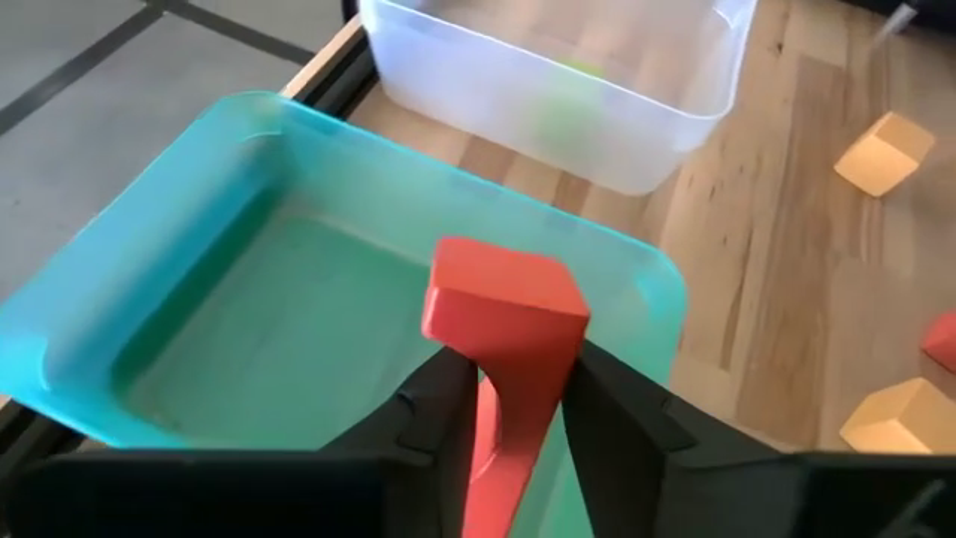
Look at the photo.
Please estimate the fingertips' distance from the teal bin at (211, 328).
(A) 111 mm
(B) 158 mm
(B)
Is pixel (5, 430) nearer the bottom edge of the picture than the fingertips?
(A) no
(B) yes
(B)
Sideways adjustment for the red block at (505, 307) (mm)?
Left by 6 mm
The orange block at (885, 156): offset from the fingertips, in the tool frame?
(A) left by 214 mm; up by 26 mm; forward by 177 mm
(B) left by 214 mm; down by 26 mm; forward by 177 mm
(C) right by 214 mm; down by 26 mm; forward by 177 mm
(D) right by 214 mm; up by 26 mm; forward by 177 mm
(D)
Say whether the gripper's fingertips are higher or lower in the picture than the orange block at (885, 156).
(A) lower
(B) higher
(A)
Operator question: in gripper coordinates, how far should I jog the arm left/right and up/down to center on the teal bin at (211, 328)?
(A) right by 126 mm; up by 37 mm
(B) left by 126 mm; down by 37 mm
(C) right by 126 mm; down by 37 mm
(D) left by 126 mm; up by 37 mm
(B)
